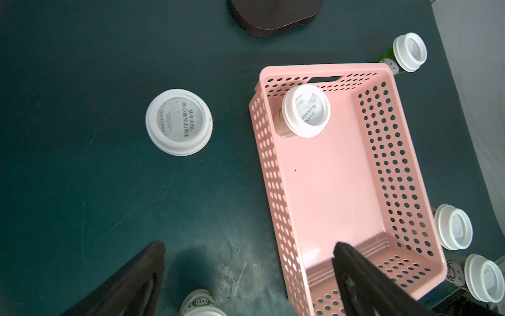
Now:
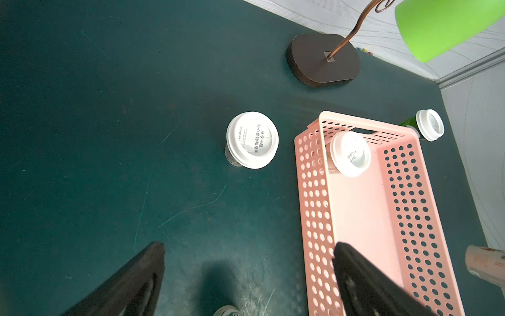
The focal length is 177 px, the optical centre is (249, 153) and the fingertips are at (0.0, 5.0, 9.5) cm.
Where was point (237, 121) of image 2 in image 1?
[152, 105]
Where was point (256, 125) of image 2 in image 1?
[181, 104]
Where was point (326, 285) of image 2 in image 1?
[291, 254]
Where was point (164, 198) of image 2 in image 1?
[105, 205]
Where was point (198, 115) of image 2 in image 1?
[126, 105]
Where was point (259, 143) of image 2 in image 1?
[189, 125]
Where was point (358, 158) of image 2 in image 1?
[317, 114]
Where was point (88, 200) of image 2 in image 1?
[17, 227]
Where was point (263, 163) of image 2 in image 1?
[197, 147]
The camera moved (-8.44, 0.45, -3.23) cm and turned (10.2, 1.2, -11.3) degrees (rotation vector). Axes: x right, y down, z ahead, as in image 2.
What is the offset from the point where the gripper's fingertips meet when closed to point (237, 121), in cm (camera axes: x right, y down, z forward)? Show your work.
Same point in image 1: (152, 105)
Lens distortion: small
Corrected for the turn = (152, 105) rotated by (-10.2, -1.2, 11.3) degrees = (159, 119)
Parallax in x = 159 − 237 = -78 px
Pixels from centre = 159 − 249 = -90 px
Depth = (focal length × move right − pixels from centre × move ahead) ÷ parallax = (177 × (-8.44) − (-90) × (-3.23)) ÷ (-78) = (-1493.88 − 290.7) ÷ (-78) = -1784.58 ÷ (-78) = 22.9 cm
Right of the camera ≈ -1.6 cm
Down from the camera ≈ -3.8 cm
From the fingertips = (right, down, depth) − fingertips = (-1.6, -3.8, 22.9) − (0.0, 5.0, 9.5) = (-1.6, -8.8, 13.4) cm
If I closed now, would that point be between the fingertips? no
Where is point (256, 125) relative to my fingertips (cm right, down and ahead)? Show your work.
Same point in image 1: (181, 104)
Lens distortion: small
Corrected for the turn = (181, 104) rotated by (-10.2, -1.2, 11.3) degrees = (187, 124)
Parallax in x = 187 − 256 = -69 px
Pixels from centre = 187 − 249 = -62 px
Depth = (focal length × move right − pixels from centre × move ahead) ÷ parallax = (177 × (-8.44) − (-62) × (-3.23)) ÷ (-69) = (-1493.88 − 200.26) ÷ (-69) = -1694.14 ÷ (-69) = 24.6 cm
Right of the camera ≈ 0.9 cm
Down from the camera ≈ -3.6 cm
From the fingertips = (right, down, depth) − fingertips = (0.9, -3.6, 24.6) − (0.0, 5.0, 9.5) = (0.9, -8.6, 15.1) cm
If I closed now, would that point be between the fingertips? no
